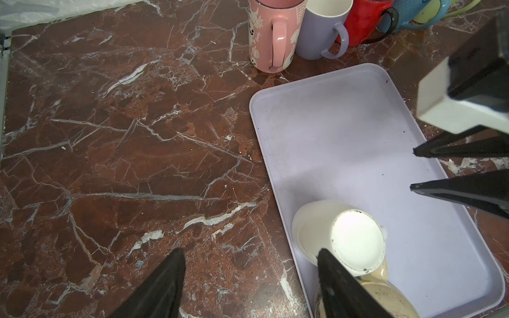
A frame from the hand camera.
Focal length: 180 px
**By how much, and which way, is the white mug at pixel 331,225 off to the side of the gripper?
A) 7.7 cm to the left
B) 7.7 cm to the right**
B) 7.7 cm to the right

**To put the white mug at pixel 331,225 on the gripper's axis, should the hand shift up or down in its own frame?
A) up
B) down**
B) down

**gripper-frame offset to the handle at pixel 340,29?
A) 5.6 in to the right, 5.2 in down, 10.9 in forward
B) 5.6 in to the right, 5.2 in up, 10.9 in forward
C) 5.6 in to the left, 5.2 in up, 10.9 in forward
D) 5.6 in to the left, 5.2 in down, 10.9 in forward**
B) 5.6 in to the right, 5.2 in up, 10.9 in forward

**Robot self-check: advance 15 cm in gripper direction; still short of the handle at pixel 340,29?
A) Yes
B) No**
A) Yes

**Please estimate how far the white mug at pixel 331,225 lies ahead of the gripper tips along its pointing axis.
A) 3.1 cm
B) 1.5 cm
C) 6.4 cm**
C) 6.4 cm

